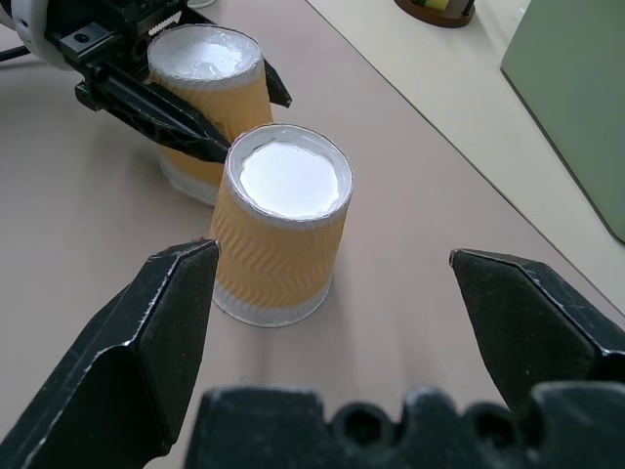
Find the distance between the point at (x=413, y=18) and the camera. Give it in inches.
19 in
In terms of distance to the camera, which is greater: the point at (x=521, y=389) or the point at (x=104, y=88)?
the point at (x=104, y=88)
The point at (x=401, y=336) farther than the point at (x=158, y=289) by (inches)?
6 in
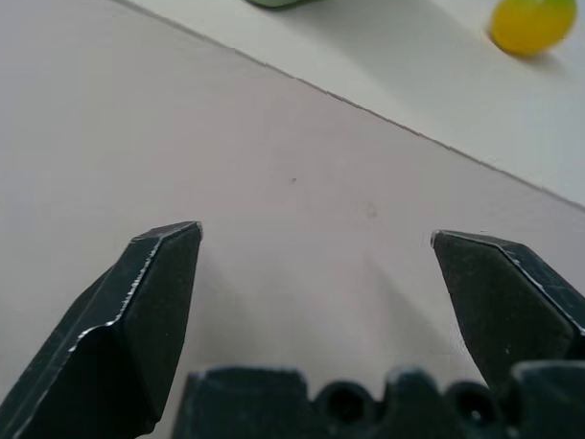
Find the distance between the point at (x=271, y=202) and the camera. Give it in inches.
6 in
